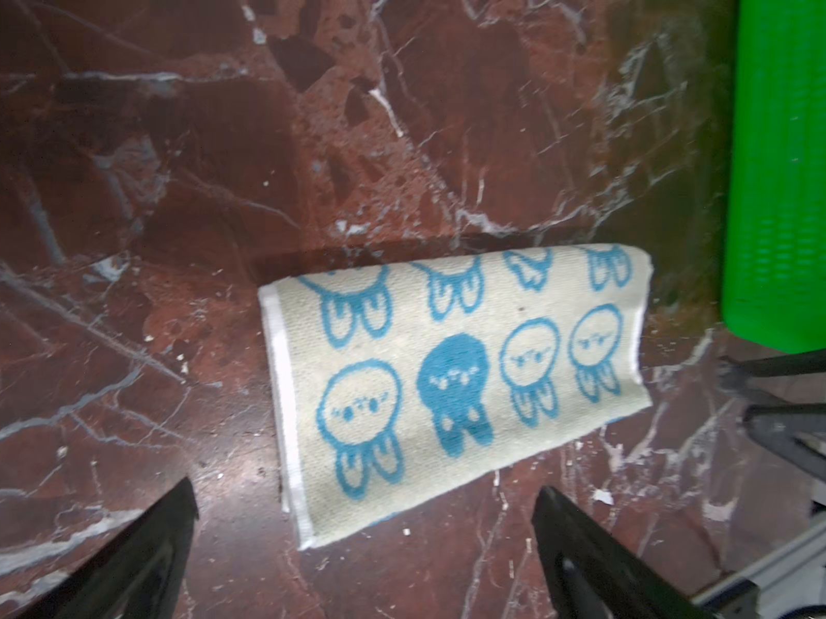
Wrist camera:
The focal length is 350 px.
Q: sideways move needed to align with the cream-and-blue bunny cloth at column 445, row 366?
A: Around 4.9 centimetres to the right.
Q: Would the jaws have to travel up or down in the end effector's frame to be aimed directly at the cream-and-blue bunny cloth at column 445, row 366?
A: Move down.
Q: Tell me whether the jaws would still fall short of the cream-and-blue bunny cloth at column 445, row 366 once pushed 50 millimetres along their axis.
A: Yes
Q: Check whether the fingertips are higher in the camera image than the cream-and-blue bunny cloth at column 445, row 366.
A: No.
